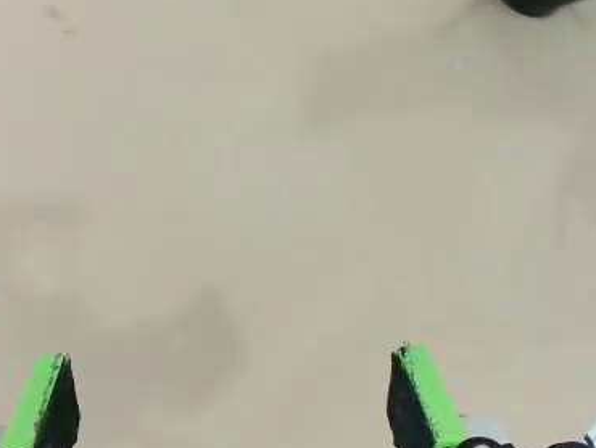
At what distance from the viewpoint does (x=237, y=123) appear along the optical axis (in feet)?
0.947

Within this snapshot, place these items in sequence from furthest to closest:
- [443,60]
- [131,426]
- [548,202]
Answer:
[548,202] > [443,60] > [131,426]

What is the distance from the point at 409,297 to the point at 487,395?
0.090 metres

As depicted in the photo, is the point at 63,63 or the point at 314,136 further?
the point at 314,136

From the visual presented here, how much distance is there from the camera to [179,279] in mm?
287

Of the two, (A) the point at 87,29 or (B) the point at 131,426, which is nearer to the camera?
(A) the point at 87,29

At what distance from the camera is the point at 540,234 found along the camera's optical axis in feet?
1.134

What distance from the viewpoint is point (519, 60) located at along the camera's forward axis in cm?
33.3

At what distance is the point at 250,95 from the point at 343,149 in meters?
0.056

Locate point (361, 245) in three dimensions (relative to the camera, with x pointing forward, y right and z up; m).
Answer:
(0.312, 0.034, -0.012)

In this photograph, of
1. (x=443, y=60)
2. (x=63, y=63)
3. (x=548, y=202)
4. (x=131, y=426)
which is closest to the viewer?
(x=63, y=63)

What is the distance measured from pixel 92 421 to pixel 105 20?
207mm

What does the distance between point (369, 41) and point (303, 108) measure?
54mm

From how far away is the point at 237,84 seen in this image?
11.30 inches

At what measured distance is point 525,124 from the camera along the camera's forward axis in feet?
1.105

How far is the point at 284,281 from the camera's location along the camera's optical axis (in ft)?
0.991

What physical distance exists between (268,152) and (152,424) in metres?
0.155

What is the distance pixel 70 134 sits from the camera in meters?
0.266

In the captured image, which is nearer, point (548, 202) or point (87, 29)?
point (87, 29)

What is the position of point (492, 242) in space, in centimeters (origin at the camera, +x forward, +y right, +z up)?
(33.5, 11.6, -1.1)

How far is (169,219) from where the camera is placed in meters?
0.283

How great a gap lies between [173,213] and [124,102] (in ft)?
0.197

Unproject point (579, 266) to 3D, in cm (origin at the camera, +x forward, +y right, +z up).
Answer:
(35.8, 18.8, -2.9)
